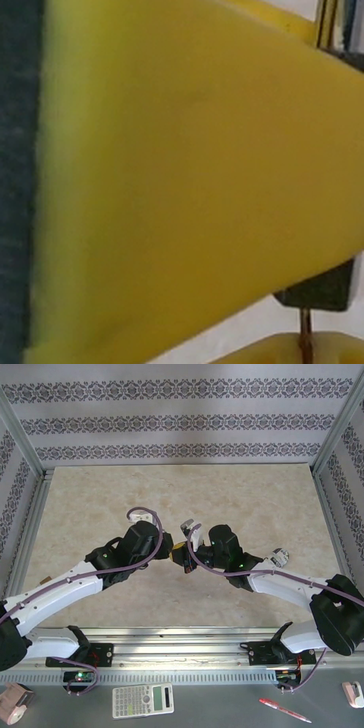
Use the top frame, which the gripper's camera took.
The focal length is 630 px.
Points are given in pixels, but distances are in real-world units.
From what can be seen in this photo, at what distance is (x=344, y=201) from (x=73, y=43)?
0.03m

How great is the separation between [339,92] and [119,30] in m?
0.02

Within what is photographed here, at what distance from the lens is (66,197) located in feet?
0.15

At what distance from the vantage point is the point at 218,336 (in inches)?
13.10

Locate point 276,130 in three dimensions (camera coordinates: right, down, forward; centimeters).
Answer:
(0.8, -0.4, 5.2)

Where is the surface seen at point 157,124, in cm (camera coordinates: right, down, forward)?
(-0.2, -0.4, 4.6)

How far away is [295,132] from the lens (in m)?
0.05

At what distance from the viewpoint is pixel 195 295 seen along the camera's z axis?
0.05 meters

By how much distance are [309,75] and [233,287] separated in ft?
0.06

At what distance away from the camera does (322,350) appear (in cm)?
8.3

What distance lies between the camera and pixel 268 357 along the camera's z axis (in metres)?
0.08

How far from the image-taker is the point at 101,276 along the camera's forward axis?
0.157ft

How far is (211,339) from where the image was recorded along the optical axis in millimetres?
334

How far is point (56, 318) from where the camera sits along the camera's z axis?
0.05 metres

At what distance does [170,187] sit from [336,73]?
18 millimetres

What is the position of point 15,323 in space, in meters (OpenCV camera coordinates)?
(-0.012, 0.010, 0.048)

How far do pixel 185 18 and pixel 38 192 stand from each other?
0.02 m

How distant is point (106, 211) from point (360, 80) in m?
0.03
